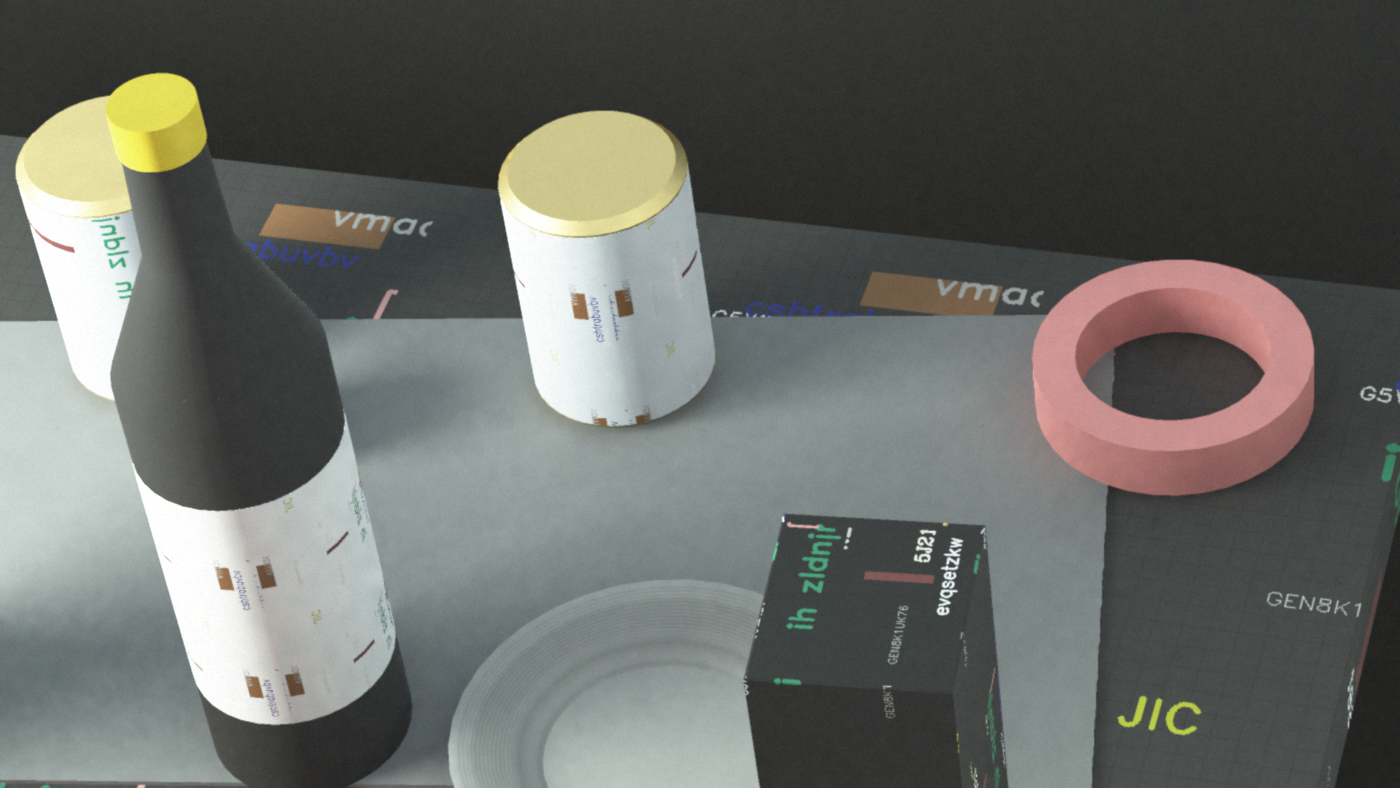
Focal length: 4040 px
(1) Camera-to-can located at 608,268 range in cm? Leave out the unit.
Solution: 156
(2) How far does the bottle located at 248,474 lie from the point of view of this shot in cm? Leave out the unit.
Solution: 138
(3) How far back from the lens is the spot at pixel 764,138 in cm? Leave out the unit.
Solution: 204
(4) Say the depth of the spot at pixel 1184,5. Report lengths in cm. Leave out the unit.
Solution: 190
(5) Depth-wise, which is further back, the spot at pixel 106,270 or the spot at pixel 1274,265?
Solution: spot at pixel 1274,265
